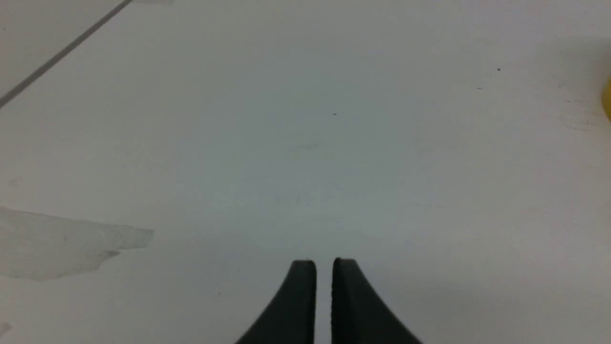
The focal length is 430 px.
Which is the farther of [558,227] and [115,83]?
[115,83]

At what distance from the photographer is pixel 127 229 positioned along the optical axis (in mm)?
272

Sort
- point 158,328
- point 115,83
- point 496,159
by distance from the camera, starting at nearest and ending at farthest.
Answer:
point 158,328
point 496,159
point 115,83

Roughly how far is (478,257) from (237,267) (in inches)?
5.75

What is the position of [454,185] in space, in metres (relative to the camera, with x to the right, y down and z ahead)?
(0.105, 0.006, 0.310)

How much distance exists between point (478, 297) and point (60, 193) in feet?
0.897

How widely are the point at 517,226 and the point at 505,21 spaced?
0.335m

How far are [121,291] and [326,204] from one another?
135 mm

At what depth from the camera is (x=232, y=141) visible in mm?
339

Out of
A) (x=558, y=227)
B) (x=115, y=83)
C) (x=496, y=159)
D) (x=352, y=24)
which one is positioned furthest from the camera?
(x=352, y=24)

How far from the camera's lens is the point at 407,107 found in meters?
0.380

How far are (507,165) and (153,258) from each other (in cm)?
26.0

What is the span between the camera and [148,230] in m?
0.272

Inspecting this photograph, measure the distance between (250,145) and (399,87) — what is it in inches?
6.22

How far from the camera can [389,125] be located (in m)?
0.360

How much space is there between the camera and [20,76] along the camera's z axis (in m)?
0.396

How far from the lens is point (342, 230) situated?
0.909 feet

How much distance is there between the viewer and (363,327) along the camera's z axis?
81mm

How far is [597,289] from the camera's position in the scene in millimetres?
251

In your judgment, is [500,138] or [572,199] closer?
[572,199]

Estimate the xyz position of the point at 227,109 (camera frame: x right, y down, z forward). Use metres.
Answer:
(-0.069, -0.059, 0.370)

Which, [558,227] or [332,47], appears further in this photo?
[332,47]

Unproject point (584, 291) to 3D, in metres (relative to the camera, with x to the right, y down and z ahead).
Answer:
(0.159, 0.066, 0.249)
